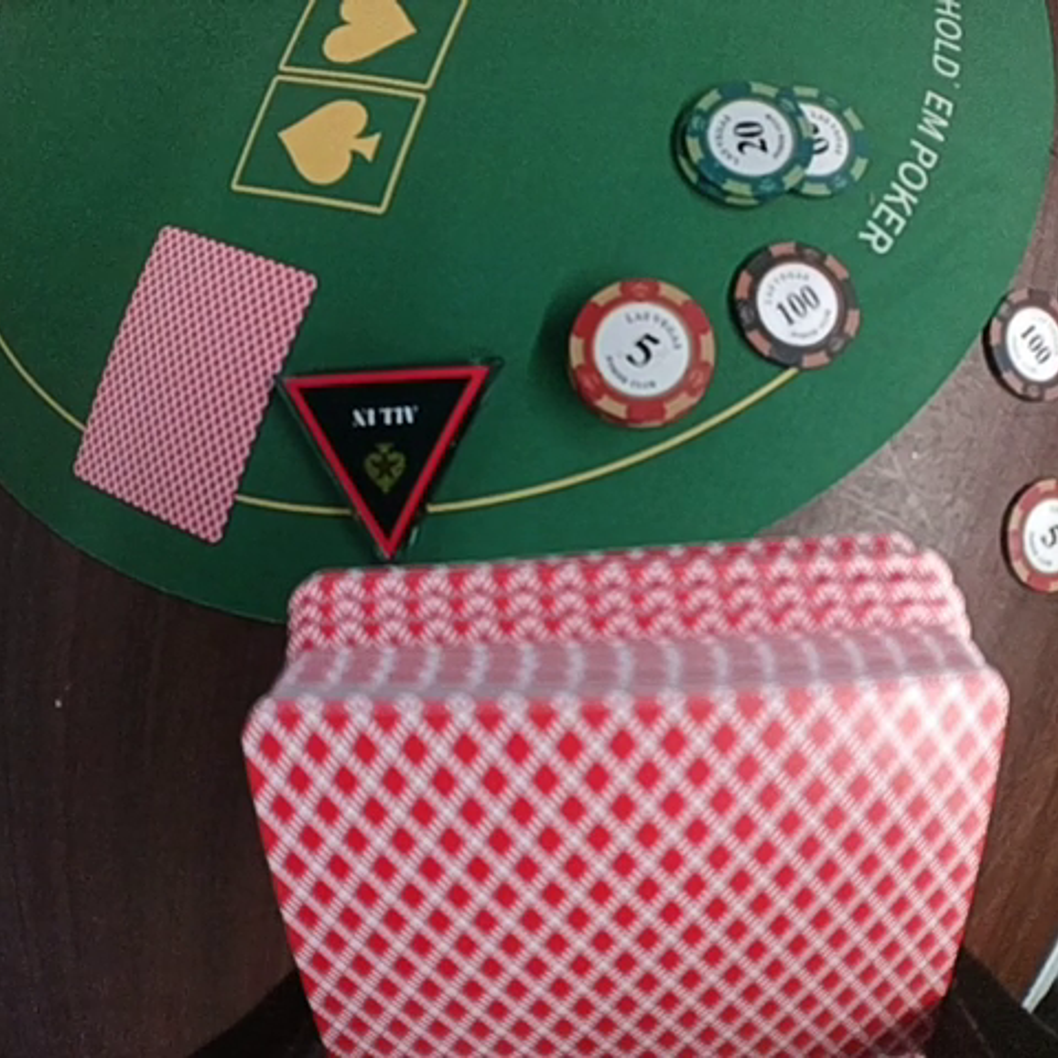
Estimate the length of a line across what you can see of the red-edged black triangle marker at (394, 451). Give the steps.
Real size ~ 5.1 cm
Endpoints: (388, 369), (402, 547)
Apparent size = sqrt((402 - 388)**2 + (547 - 369)**2) = 179 px
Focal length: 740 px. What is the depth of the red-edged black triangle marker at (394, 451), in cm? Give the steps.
Distance from the camera = focal length * real size / apparent size = 740 * 5.1 / 179 = 21.1 cm
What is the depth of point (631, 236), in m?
0.21
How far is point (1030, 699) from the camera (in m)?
0.24
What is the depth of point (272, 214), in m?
0.20
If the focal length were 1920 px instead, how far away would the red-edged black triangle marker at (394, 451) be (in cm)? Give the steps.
Distance from the camera = focal length * real size / apparent size = 1920 * 5.1 / 179 = 54.7 cm
